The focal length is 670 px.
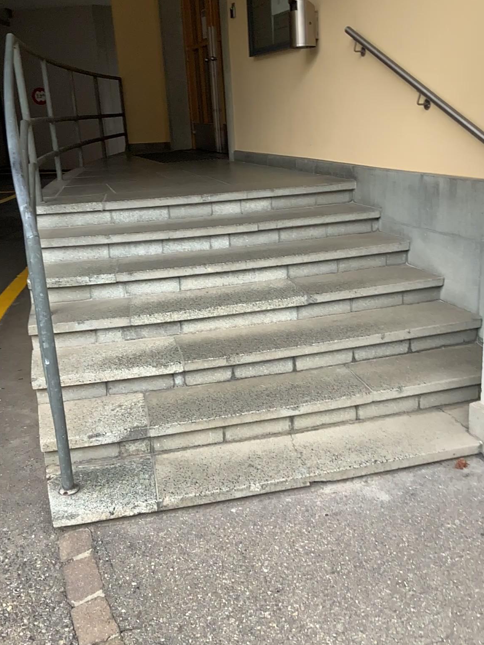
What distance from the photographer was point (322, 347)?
324 centimetres

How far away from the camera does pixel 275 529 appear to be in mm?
2384

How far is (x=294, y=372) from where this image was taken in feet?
10.2

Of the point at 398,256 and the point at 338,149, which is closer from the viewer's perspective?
the point at 398,256

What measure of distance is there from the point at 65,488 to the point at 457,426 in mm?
1637

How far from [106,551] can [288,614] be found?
0.69m

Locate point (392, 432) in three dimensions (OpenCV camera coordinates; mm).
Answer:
(641, 469, 2837)

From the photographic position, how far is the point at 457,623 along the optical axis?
1.91 metres

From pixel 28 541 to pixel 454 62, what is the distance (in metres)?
2.86

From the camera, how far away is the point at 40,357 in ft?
8.95

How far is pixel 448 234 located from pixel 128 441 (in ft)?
6.38

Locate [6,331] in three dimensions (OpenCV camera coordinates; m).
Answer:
(-1.63, 0.06, 4.67)

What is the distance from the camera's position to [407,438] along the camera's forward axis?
110 inches

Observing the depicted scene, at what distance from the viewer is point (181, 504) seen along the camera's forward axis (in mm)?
2515

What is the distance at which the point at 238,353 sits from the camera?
3.21m

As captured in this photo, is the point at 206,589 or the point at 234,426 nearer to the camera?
the point at 206,589

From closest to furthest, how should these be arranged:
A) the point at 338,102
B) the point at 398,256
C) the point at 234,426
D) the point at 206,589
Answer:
the point at 206,589 < the point at 234,426 < the point at 398,256 < the point at 338,102

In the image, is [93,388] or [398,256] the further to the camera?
[398,256]

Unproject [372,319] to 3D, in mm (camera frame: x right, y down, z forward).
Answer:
(671, -16, 3390)

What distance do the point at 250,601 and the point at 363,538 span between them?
478 millimetres

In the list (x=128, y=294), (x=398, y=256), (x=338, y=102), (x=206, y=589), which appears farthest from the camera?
(x=338, y=102)

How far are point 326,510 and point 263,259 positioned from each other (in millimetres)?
1656

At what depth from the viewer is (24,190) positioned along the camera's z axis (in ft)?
8.06
